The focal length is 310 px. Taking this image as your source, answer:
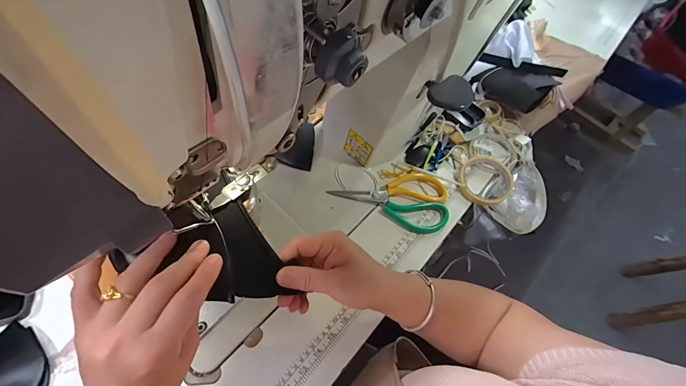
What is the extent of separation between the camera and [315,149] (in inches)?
20.84

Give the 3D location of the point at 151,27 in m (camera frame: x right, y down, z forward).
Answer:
(-0.054, -0.046, 0.088)

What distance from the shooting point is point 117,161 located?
0.353 ft

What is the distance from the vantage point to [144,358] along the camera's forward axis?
0.193 meters

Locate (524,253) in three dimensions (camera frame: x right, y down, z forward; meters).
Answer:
(0.799, 0.266, 1.376)

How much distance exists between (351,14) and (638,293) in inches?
62.11

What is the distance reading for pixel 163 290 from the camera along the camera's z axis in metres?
0.219

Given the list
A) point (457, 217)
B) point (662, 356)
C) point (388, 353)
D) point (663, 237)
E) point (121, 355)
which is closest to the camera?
point (121, 355)

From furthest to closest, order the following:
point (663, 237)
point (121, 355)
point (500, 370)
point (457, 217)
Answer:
point (663, 237), point (457, 217), point (500, 370), point (121, 355)

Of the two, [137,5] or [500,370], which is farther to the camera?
[500,370]

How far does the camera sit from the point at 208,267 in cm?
24.3

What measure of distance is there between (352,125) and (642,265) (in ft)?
4.452

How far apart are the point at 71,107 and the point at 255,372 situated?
1.228 ft

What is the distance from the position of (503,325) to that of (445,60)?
30.4 centimetres

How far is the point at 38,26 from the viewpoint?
6.9 centimetres

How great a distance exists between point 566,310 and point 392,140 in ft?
4.235

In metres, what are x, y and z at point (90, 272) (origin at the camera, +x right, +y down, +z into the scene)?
(-0.180, 0.057, 0.224)

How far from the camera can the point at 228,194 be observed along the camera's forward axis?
0.895ft

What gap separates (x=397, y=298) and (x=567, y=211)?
1.400 m

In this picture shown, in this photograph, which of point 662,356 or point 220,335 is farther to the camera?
point 662,356

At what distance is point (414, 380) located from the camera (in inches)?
12.18

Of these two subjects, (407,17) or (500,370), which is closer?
(407,17)

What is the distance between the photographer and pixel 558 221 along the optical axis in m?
1.356
